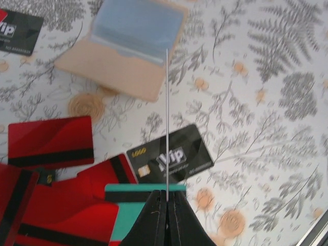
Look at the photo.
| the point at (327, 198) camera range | 0.256 meters. |
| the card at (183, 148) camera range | 0.249 meters. |
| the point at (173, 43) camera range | 0.278 meters. |
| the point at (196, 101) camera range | 0.264 meters. |
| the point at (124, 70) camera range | 0.252 meters. |
